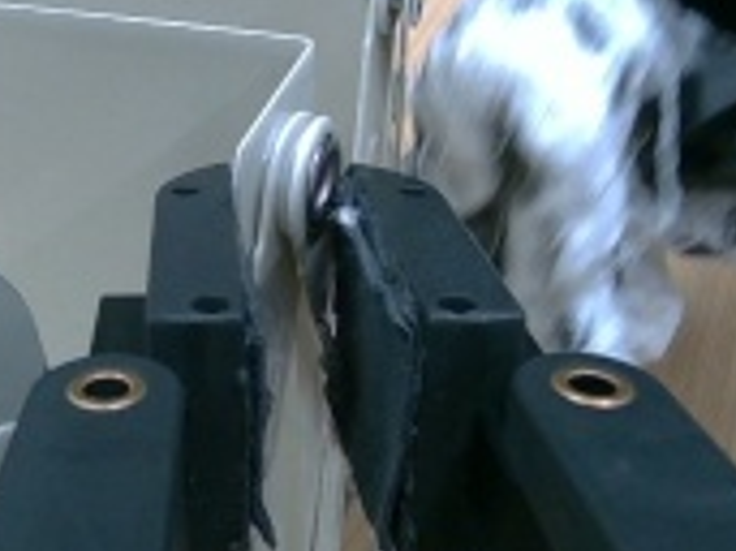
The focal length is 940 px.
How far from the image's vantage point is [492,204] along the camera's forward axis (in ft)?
0.513

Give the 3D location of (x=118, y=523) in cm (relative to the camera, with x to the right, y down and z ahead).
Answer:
(-1.6, 1.6, 5.9)

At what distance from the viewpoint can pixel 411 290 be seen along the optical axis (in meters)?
0.087

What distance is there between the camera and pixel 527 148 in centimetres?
14.6

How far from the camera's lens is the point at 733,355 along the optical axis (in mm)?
279

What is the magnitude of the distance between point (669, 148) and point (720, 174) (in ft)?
0.056

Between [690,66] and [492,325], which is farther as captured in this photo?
[690,66]

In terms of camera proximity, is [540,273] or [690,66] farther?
[690,66]

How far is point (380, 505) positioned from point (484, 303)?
0.023 m

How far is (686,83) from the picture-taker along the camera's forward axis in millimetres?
178

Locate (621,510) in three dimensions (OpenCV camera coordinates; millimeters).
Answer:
(16, 15, 64)

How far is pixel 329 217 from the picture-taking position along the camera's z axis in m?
0.108

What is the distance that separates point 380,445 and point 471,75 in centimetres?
7.5

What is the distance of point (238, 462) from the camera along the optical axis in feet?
0.275

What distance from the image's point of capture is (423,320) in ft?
0.270

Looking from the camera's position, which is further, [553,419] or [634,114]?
[634,114]
